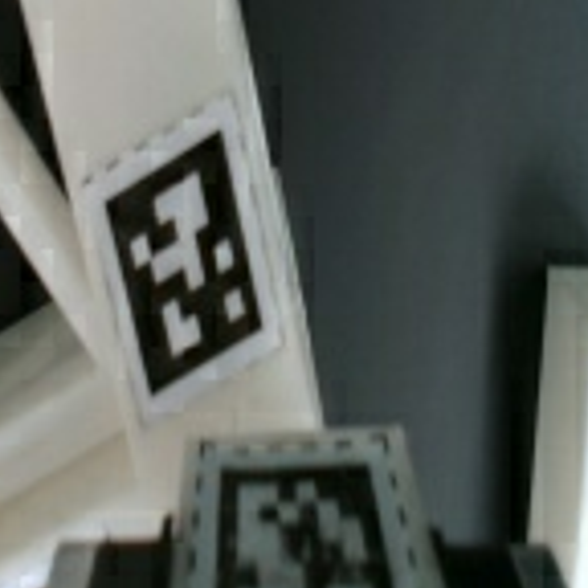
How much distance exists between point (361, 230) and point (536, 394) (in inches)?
2.68

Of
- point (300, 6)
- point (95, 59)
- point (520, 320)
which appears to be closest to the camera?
point (95, 59)

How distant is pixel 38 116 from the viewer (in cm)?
19.2

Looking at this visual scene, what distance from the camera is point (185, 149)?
0.10 m

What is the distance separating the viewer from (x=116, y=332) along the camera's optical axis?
10.4 centimetres

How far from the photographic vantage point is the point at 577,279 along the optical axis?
0.683 feet

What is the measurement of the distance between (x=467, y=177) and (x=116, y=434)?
131 mm

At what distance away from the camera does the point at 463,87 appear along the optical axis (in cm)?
20.2

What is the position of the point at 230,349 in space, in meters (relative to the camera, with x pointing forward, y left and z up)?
(0.106, 0.010, -0.005)

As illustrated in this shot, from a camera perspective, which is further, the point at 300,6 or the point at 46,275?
the point at 300,6

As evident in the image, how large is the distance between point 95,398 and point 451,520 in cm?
14.8

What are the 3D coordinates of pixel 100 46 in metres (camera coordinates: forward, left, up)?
(0.097, 0.030, 0.021)

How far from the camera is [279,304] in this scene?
0.346ft

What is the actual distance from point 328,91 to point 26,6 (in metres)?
0.12

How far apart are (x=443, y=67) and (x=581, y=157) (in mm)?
48

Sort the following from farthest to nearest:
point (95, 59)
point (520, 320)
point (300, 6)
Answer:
1. point (520, 320)
2. point (300, 6)
3. point (95, 59)

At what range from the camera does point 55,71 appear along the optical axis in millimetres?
97

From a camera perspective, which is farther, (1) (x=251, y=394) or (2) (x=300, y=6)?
(2) (x=300, y=6)

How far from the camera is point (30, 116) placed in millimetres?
192

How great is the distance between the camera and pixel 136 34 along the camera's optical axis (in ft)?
0.32

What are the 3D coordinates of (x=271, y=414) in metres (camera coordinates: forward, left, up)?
(0.109, 0.004, -0.011)

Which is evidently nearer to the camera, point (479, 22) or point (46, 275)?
point (46, 275)
